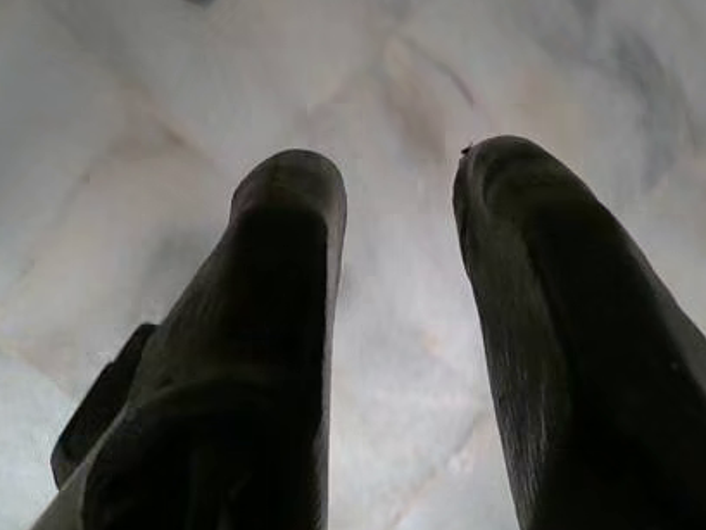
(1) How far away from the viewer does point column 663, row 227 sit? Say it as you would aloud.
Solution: six hundred eighty millimetres
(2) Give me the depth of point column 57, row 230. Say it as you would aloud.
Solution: six hundred twenty-nine millimetres
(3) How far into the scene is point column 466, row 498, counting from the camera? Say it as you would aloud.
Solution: six hundred ninety-three millimetres
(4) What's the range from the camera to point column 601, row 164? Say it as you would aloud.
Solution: six hundred seventy millimetres
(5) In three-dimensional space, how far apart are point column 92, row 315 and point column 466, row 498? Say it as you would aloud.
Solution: four hundred one millimetres
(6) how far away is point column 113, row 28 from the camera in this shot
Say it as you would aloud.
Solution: six hundred eleven millimetres
